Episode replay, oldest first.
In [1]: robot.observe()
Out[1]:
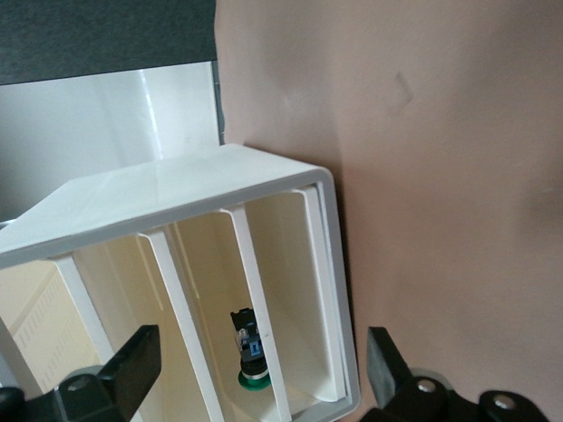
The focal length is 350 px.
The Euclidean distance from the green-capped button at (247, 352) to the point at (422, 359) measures 16.2 centimetres.
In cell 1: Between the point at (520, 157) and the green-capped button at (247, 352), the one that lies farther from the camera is the green-capped button at (247, 352).
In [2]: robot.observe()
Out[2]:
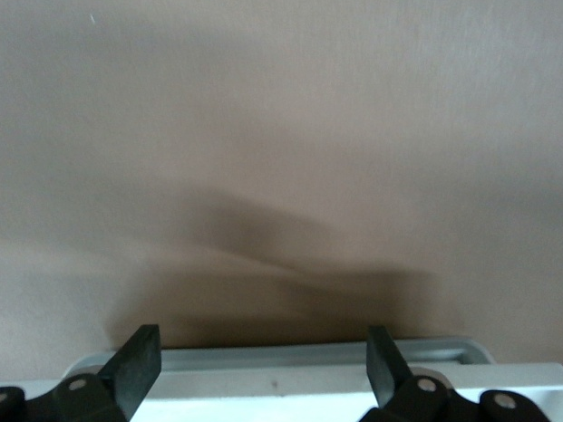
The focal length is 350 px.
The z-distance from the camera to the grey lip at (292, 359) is 23.7 centimetres.
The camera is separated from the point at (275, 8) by 16.4 centimetres.
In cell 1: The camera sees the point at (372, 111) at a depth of 24.4 centimetres.
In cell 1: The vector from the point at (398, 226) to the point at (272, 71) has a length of 25.0 centimetres.
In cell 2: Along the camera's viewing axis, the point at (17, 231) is 22.3 centimetres out.
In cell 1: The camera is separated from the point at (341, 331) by 35.7 centimetres.
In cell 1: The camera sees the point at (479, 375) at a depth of 20.5 centimetres.
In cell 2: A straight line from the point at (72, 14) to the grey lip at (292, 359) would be 23.4 centimetres long.
